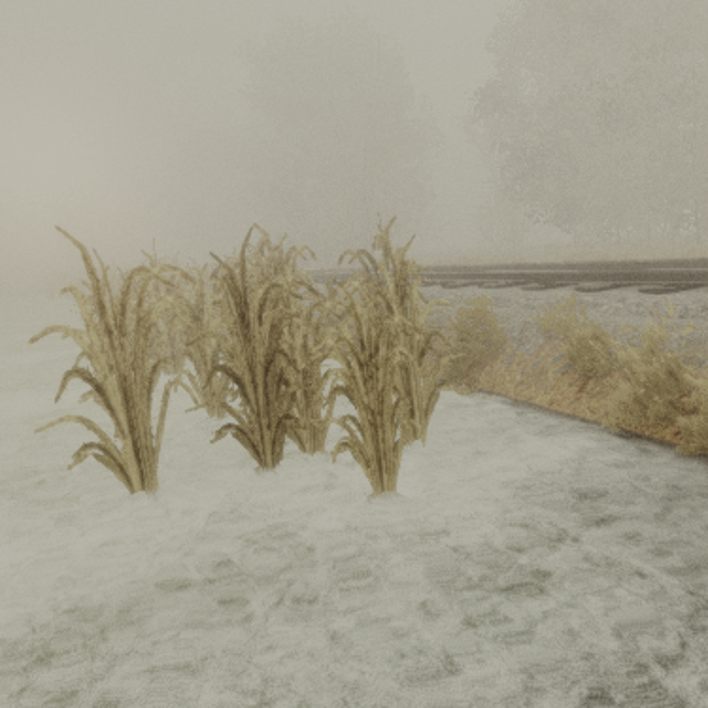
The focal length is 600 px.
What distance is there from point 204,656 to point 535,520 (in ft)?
6.06

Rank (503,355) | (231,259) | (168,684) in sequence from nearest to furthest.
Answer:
(168,684), (503,355), (231,259)

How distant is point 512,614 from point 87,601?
2253 mm

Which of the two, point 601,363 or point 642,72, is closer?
point 601,363

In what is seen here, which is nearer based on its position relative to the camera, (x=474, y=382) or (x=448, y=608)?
(x=448, y=608)

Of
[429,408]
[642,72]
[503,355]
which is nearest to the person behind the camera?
[429,408]

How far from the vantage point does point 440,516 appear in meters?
3.78

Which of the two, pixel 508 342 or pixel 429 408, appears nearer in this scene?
pixel 429 408

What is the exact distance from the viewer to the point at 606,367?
4975 mm

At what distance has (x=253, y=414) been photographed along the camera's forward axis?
15.1 ft

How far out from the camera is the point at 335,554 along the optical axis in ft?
11.7

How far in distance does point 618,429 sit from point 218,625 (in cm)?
293

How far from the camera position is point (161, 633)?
3109mm

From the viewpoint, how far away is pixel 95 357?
430 centimetres

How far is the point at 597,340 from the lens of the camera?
197 inches

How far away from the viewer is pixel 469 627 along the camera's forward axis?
8.89 ft
